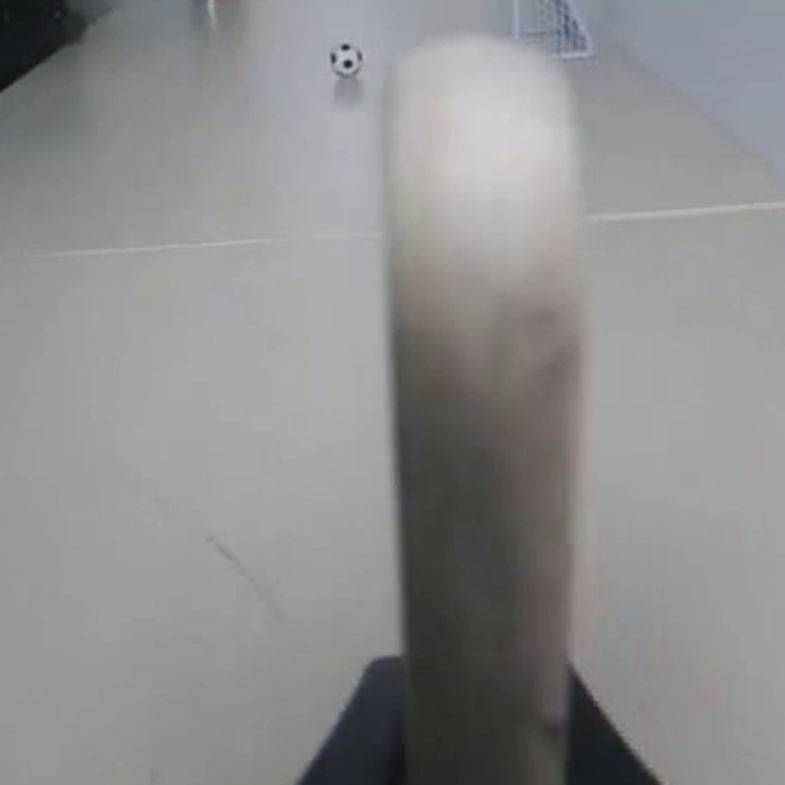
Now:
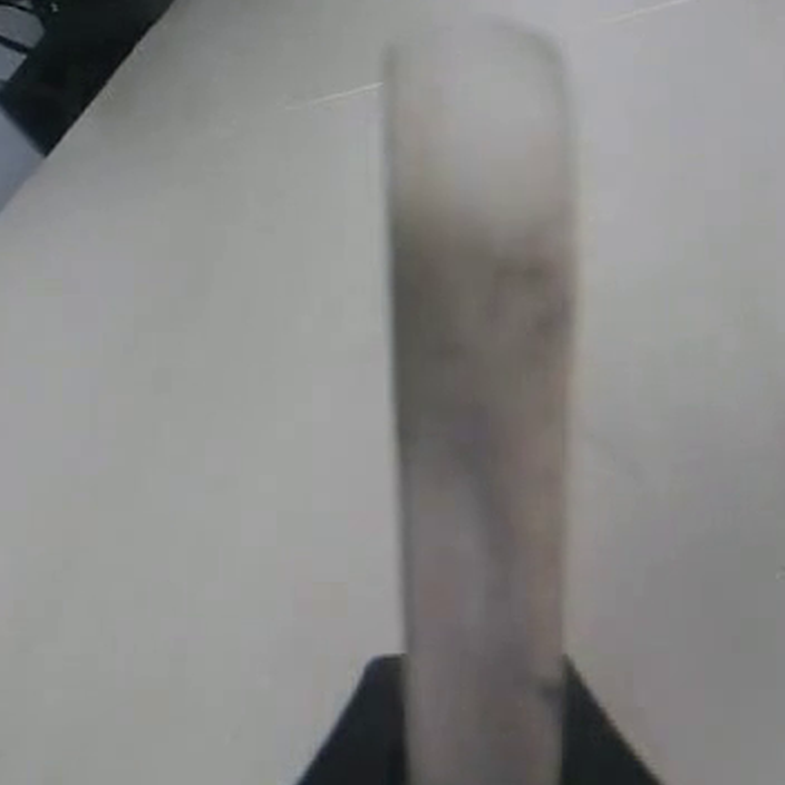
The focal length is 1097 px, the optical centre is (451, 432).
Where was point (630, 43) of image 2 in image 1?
[356, 259]
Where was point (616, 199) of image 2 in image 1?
[315, 386]
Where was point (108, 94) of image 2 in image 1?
out of view
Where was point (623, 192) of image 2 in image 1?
[322, 381]
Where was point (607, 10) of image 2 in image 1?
[344, 228]
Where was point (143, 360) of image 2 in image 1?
out of view
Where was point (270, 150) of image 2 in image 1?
[7, 291]
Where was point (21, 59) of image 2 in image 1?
out of view
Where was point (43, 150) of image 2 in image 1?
out of view
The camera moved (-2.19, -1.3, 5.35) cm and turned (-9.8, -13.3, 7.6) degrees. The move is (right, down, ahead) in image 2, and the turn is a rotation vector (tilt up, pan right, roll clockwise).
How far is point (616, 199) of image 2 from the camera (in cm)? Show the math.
In image 1: (315, 386)
Lens distortion: small
With the camera's turn undone = (315, 386) rotated by (9.8, 13.3, -7.6) degrees = (553, 197)
Parallax in x = 553 - 616 = -63 px
Pixels from centre = 553 - 451 = 102 px
Depth = (focal length * move right - pixels from centre * move ahead) / parallax = (1097 * (-2.19) - 102 * 5.35) / (-63) = (-2402.43 - 545.7) / (-63) = -2948.13 / (-63) = 46.8 cm
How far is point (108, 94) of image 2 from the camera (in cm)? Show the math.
In image 1: out of view, so can't triangulate
Depth ≈ 81.8 cm
